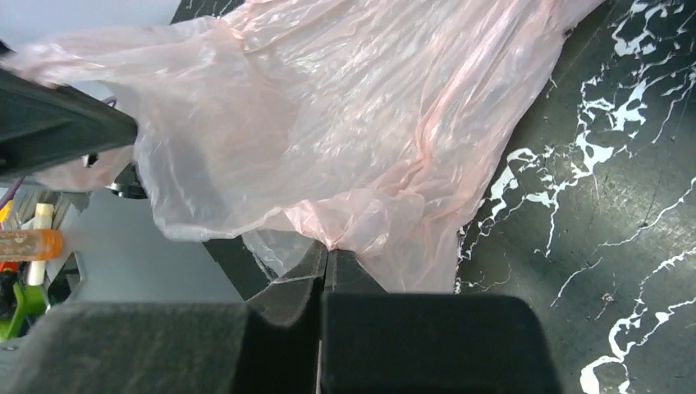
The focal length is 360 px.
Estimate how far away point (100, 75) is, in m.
0.228
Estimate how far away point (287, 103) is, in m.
0.319
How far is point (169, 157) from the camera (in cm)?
24.0
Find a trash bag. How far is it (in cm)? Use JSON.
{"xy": [327, 111], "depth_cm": 32.2}
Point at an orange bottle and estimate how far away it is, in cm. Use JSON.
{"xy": [27, 245], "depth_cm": 69.3}
